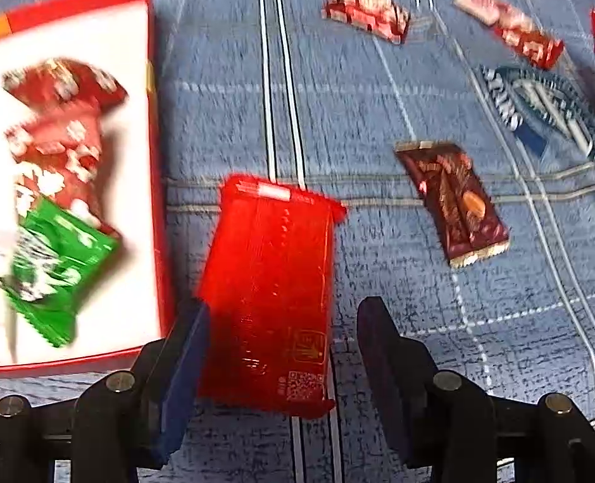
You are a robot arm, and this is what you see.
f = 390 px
Operator: Is there a blue checked tablecloth in this image? Return a boolean.
Robot: true
Operator: Find a red snack packet. Give the pixel, then the depth in centimeters. Write missing for anything that's not in the picture.
Robot: (x=267, y=289), 13.9 cm
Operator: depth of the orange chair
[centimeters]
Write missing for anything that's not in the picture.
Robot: missing
Operator: Can the camera see the brown packet right now? Return a boolean.
Robot: true
